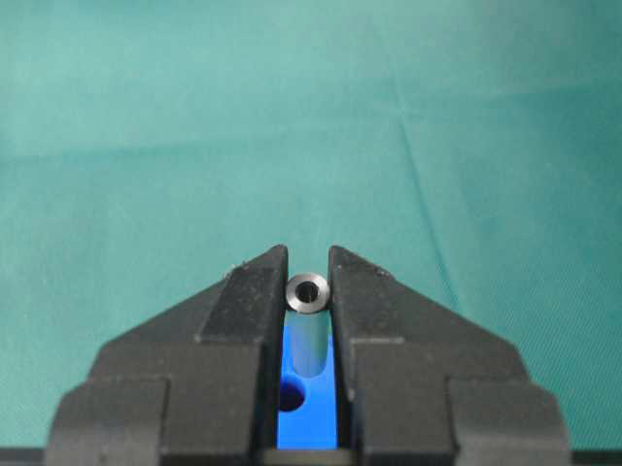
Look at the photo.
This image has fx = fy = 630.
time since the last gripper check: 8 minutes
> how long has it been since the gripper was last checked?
8 minutes
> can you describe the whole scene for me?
two dark gripper fingers come in from the bottom and meet around a small silvery cylinder with a hole in its end. behind them is a bright blue piece with a round hole. the rest of the view is mostly empty green fabric with a few fold lines.
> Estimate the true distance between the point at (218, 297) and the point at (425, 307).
approximately 3.7 cm
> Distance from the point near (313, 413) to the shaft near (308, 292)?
approximately 8.6 cm
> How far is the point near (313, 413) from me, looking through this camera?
approximately 21.9 cm
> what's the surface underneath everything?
a creased green cloth
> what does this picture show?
a dark two-fingered gripper with a small metallic cylinder between its tips, above a blue piece with a hole in it.
